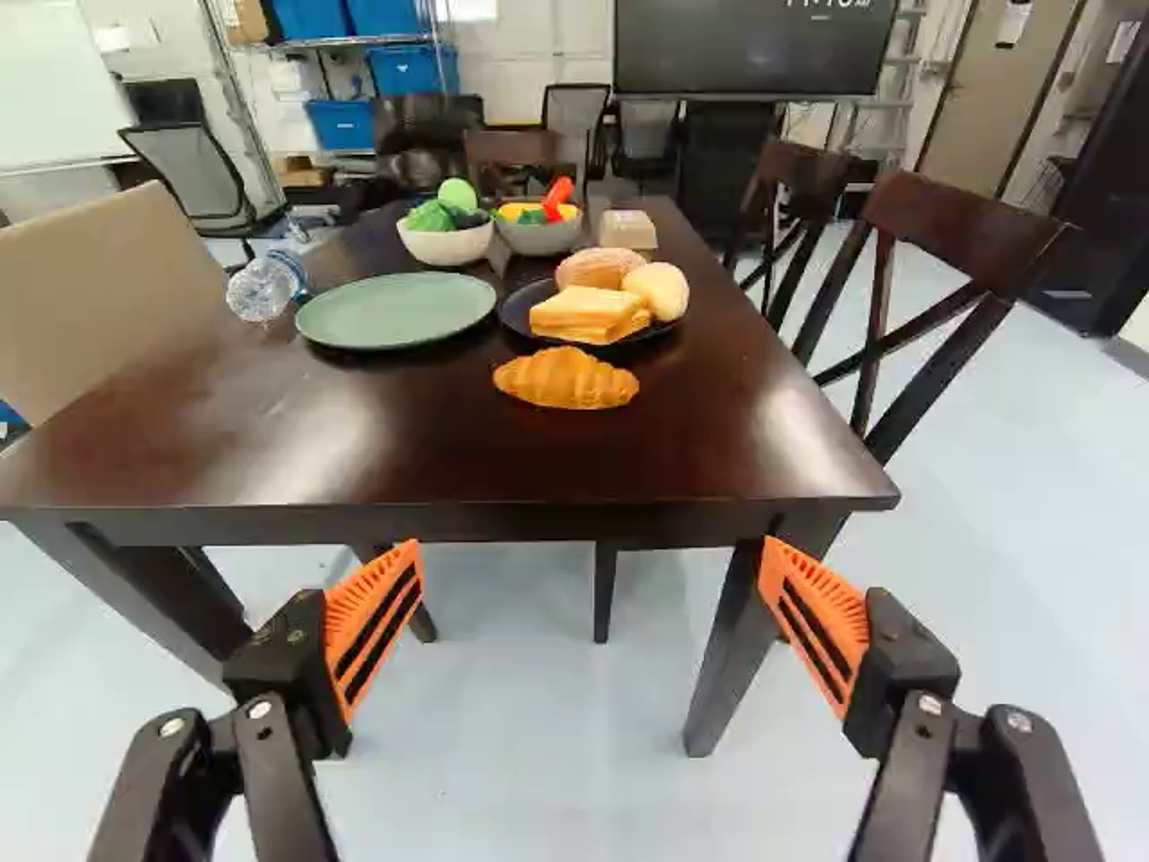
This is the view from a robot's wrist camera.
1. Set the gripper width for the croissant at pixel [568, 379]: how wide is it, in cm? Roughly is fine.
6 centimeters
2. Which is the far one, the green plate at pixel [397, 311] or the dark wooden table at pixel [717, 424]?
the green plate
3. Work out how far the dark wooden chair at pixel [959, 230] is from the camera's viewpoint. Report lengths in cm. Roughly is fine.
51 centimeters
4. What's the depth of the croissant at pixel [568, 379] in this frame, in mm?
398 millimeters
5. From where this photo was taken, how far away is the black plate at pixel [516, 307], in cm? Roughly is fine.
58 centimeters
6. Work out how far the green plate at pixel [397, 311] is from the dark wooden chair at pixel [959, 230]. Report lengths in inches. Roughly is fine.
28 inches
